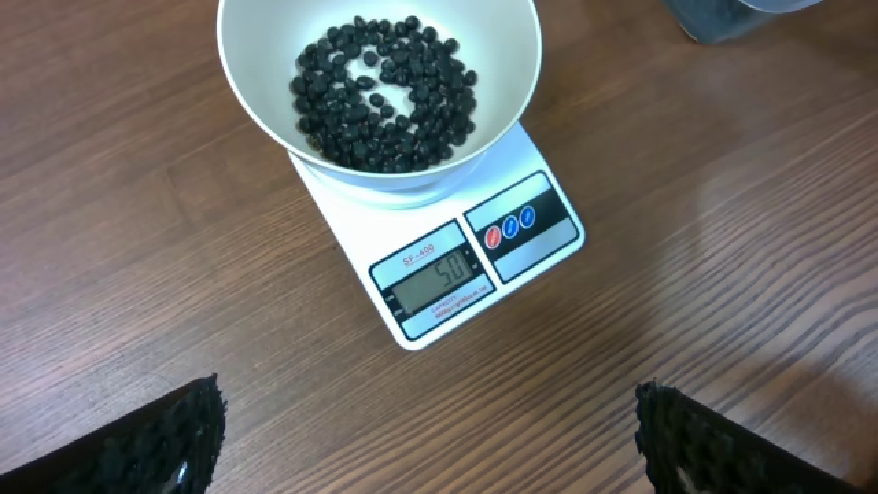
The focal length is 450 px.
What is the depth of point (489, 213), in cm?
30.3
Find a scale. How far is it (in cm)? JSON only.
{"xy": [449, 242], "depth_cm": 29.5}
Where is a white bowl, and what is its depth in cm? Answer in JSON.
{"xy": [266, 28], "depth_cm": 25.5}
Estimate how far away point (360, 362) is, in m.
0.293
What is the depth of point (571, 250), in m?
0.311
